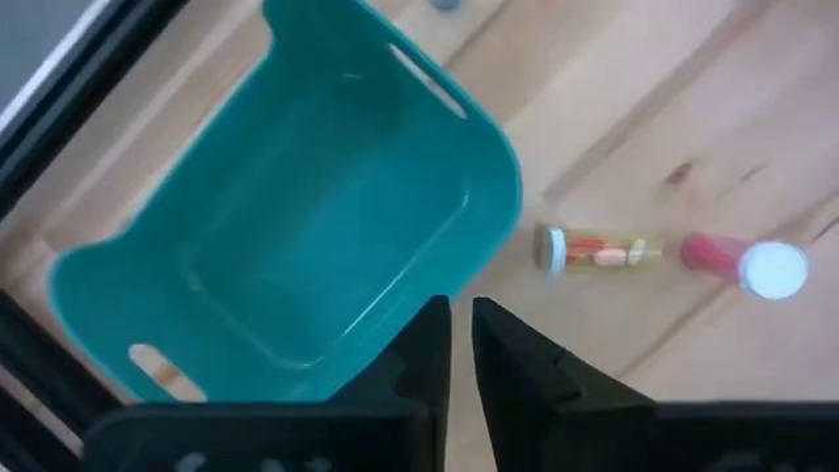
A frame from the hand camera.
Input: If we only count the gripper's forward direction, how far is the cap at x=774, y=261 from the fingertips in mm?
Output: Approx. 95 millimetres.
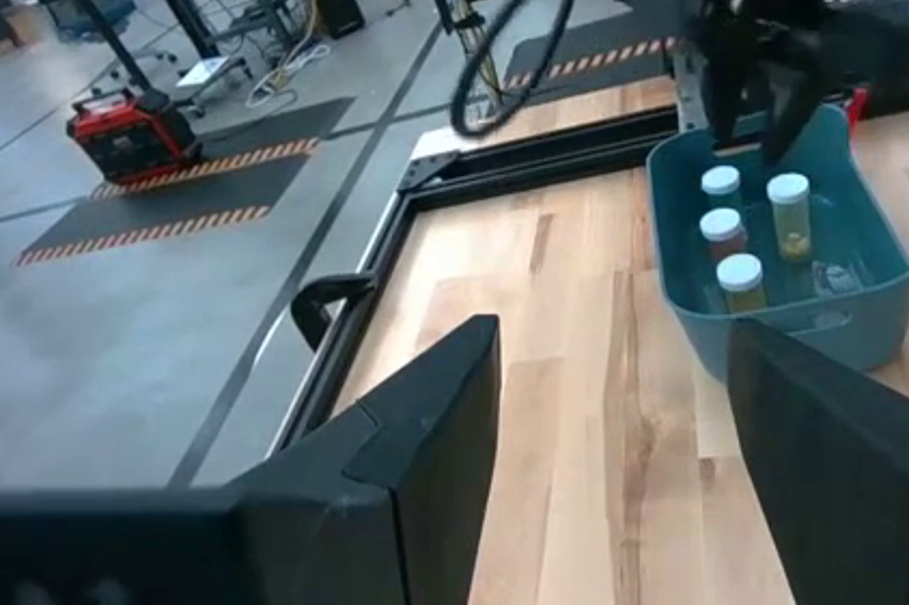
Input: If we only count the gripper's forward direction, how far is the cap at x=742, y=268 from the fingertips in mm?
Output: Approx. 297 millimetres.
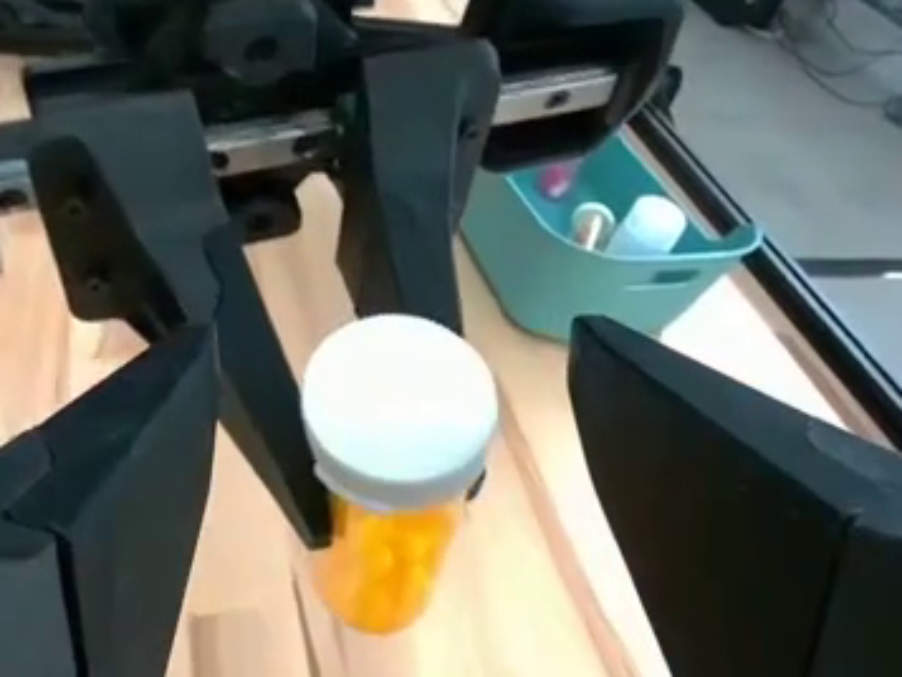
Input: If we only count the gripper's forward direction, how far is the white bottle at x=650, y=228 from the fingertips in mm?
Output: Approx. 346 millimetres.
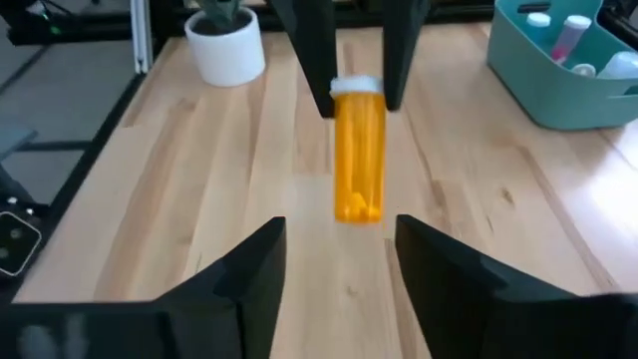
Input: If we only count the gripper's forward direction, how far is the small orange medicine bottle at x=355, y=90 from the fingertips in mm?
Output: Approx. 42 millimetres.
